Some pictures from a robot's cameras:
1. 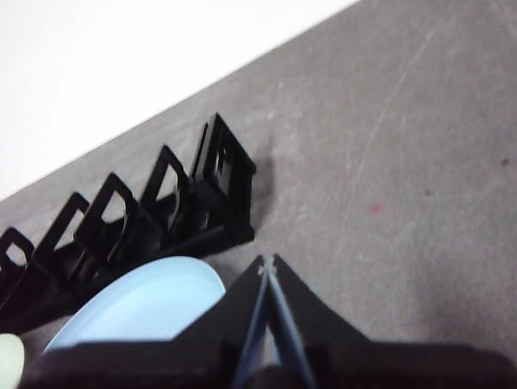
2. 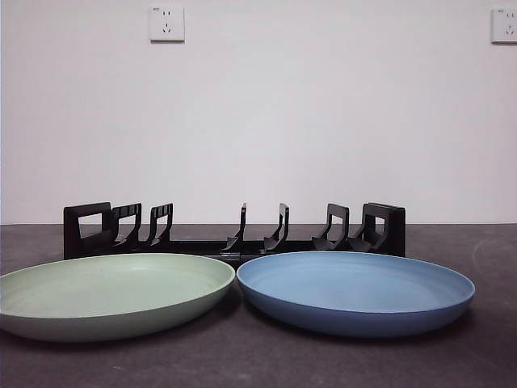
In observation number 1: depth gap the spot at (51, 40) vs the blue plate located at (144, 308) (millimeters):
413
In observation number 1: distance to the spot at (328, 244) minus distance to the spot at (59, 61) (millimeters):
-481
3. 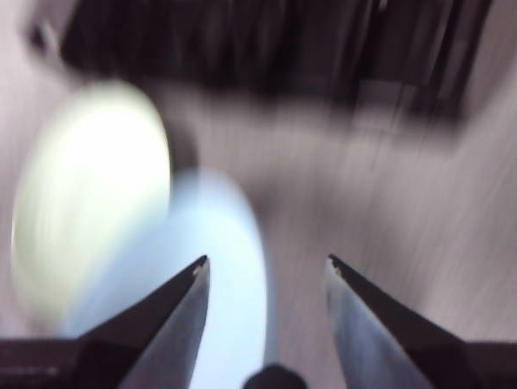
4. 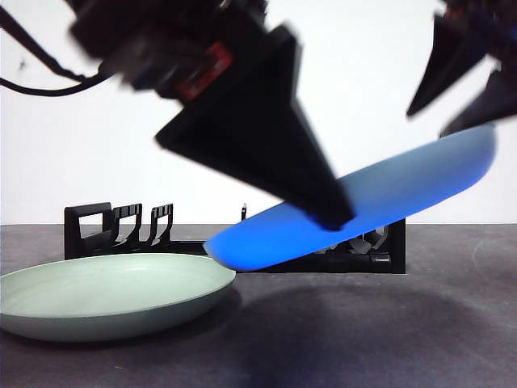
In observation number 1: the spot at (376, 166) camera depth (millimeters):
329
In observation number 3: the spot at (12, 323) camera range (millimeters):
424
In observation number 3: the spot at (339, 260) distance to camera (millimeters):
123
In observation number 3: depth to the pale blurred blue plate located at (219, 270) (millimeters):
316
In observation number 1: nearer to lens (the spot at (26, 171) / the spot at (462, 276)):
spot at (462, 276)
